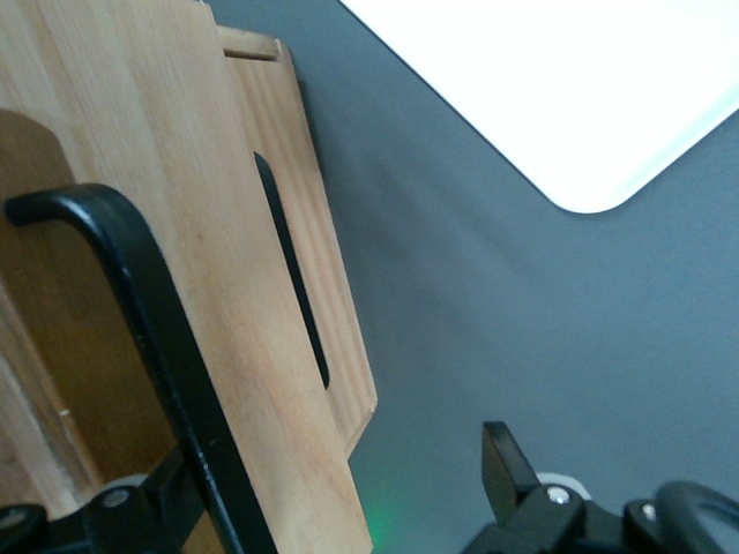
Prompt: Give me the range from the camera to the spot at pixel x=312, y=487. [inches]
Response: 8.3

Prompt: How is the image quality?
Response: Slightly soft and grainy, with overexposed white

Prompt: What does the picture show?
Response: A wooden object with a black handle on a grey-blue surface, with a white rounded-corner object at the top right and black gripper parts along the bottom.

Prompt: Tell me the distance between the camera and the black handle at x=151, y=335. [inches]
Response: 4.0

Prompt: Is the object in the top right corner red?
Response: No, the object in the top right corner is white.

